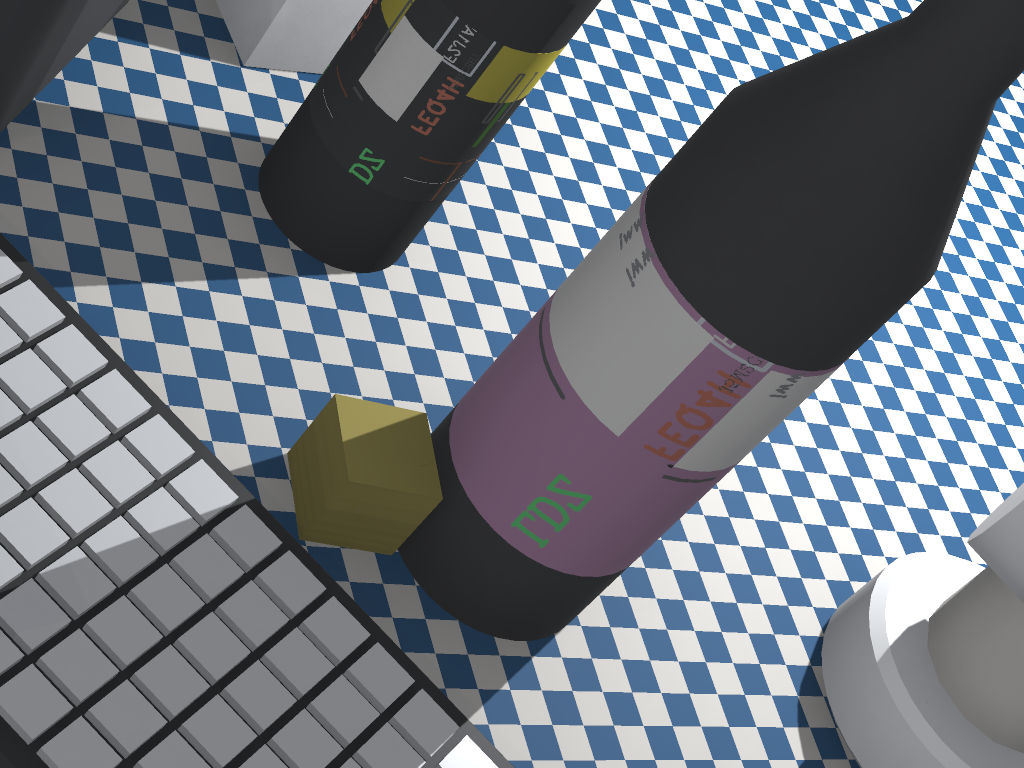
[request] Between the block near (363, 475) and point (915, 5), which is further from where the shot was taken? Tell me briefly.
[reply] That's point (915, 5).
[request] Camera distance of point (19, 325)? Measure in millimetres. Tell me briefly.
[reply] 625 millimetres or so.
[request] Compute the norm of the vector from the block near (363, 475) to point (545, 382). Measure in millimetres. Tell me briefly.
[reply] It's about 65 millimetres.
